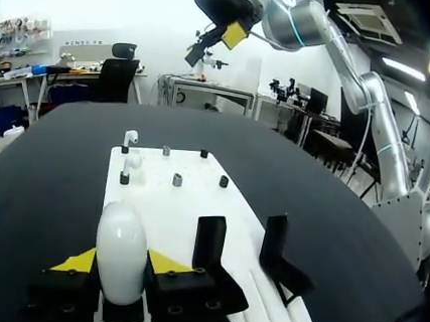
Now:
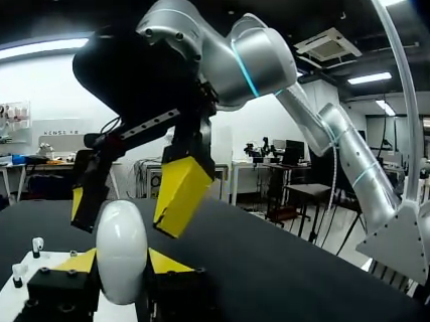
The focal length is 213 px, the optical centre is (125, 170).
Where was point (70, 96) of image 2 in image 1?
[96, 7]
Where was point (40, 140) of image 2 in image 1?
[61, 50]
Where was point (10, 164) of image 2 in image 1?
[30, 75]
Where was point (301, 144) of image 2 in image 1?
[325, 97]
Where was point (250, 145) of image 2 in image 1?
[276, 81]
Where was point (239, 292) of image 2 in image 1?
[307, 204]
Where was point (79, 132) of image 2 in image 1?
[103, 42]
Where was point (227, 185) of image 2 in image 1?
[249, 114]
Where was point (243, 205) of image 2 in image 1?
hidden
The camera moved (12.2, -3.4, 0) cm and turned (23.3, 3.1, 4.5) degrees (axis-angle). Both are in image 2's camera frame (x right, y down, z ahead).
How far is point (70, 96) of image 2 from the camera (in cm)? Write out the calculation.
Match in image 1: (96, 7)
Lens distortion: too large to triangulate
Depth by eye ≈ 301.2 cm
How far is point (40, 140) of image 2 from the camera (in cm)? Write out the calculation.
Match in image 1: (61, 50)
Lens distortion: too large to triangulate
Depth by eye ≈ 301.8 cm
